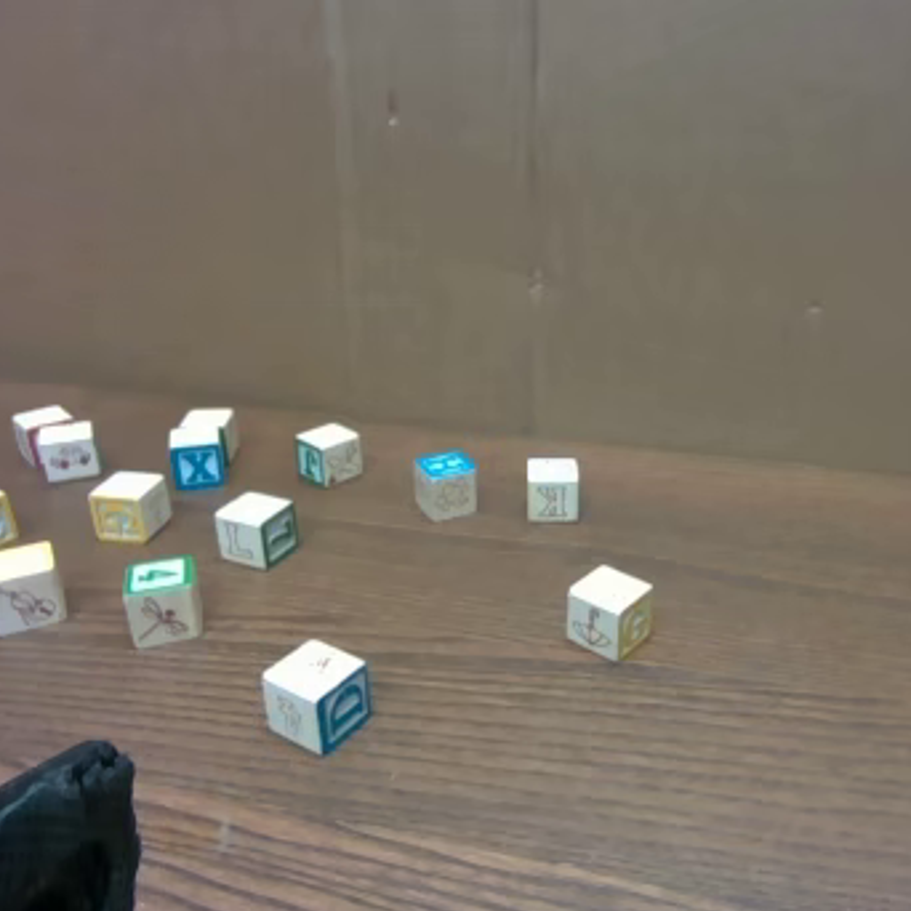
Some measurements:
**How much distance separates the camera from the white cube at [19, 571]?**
Approximately 40.9 centimeters.

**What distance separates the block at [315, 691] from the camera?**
Approximately 34.1 centimeters.

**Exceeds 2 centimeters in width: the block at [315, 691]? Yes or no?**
Yes.

